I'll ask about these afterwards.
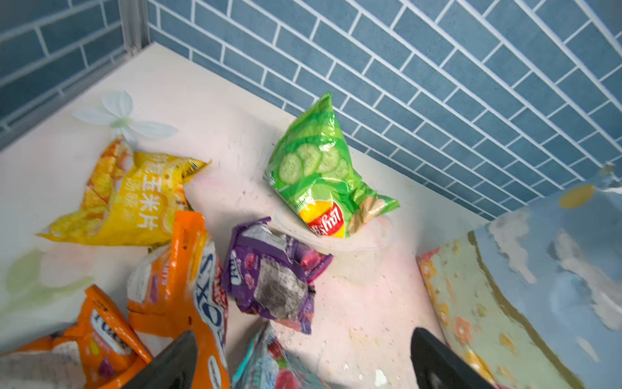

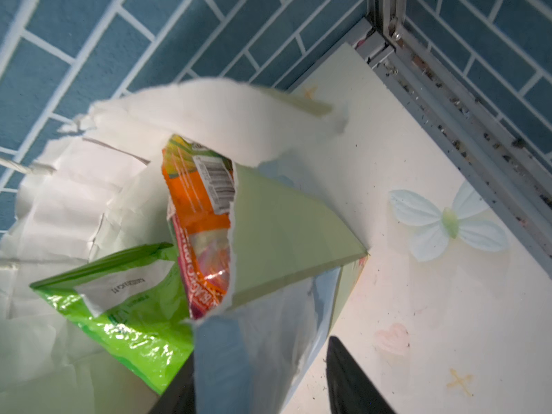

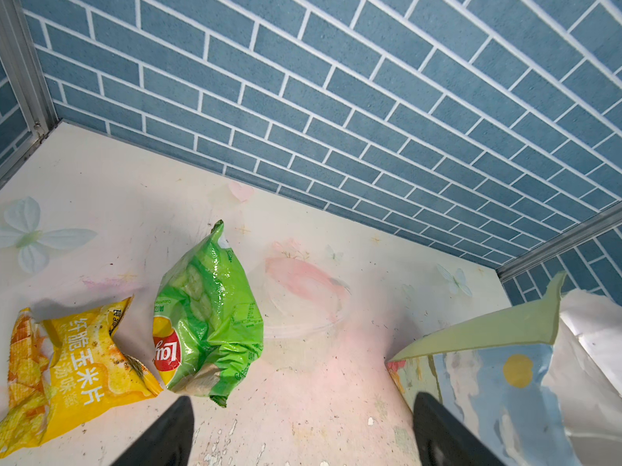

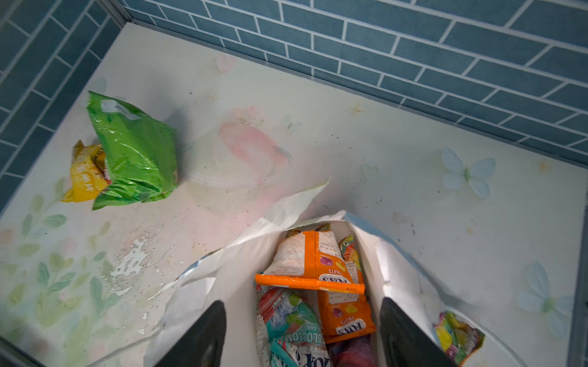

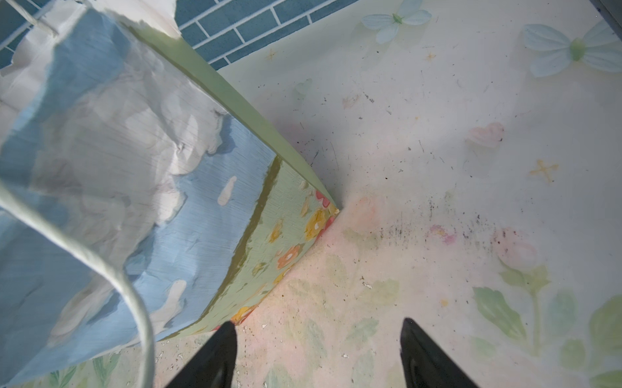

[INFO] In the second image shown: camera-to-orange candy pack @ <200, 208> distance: 11.1 centimetres
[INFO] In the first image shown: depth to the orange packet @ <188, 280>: 14.0 centimetres
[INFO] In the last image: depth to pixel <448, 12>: 36.4 centimetres
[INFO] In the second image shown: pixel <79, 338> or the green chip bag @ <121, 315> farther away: pixel <79, 338>
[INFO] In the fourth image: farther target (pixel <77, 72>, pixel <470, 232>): pixel <77, 72>
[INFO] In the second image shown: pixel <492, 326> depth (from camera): 24.9 centimetres
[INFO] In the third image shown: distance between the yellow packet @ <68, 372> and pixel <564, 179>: 89.2 centimetres
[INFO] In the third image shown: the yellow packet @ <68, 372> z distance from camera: 23.6 centimetres
